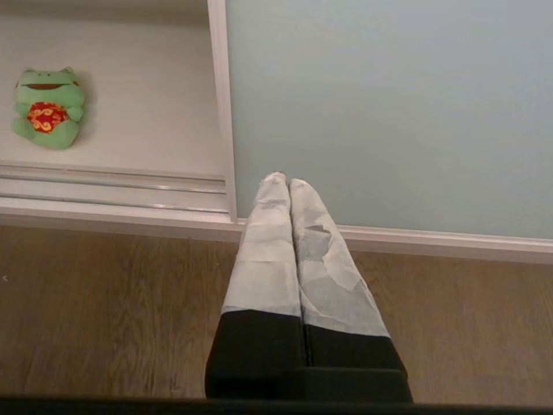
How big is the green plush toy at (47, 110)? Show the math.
True size ≈ 15.3 cm
Endpoints: (43, 146), (53, 71)
Size in the image = sqrt((53 - 43)^2 + (146 - 71)^2) = 76 px
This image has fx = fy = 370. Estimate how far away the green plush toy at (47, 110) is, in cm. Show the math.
Distance = focal length * true size / size in the image = 370 * 15.3 / 76 = 74.5 cm
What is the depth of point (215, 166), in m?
0.726
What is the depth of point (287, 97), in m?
0.397
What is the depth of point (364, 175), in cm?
52.3
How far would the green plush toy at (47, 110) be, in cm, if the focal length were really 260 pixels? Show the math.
Distance = focal length * true size / size in the image = 260 * 15.3 / 76 = 52.3 cm
